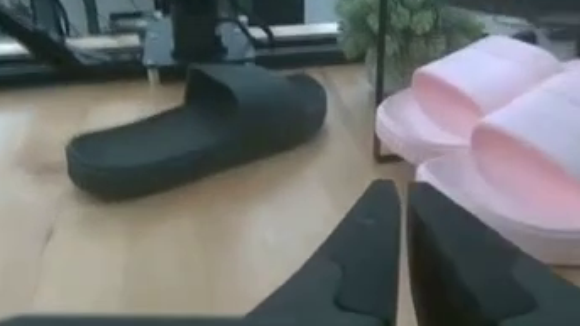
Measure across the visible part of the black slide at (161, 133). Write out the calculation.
Actual size ≈ 22.1 cm
Opposite edges: (68, 164), (317, 83)
Apparent size = √((317 - 68)² + (164 - 83)²) = 262 px
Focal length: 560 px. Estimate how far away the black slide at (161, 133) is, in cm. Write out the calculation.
Distance = focal length · actual size / apparent size = 560 · 22.1 / 262 = 47.2 cm
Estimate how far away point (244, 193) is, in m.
0.418
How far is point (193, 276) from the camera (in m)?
0.335
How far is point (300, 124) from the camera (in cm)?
48.0
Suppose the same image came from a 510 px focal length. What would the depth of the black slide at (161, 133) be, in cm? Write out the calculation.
Distance = focal length · actual size / apparent size = 510 · 22.1 / 262 = 43.0 cm
